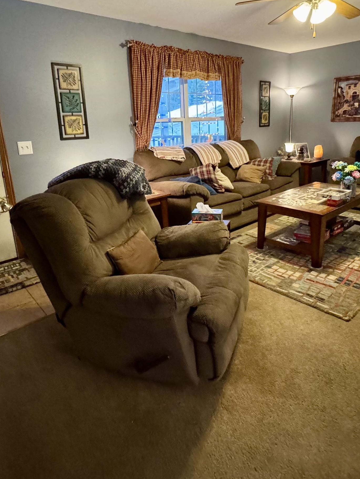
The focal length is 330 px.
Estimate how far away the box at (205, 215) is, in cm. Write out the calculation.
Edge pixels: (191, 215), (222, 215)
Real size ≈ 24.1 cm
Size in pixels = 222 − 191 = 31 px
Depth = focal length × real size ÷ size in pixels = 330 × 24.1 ÷ 31 = 256.5 cm
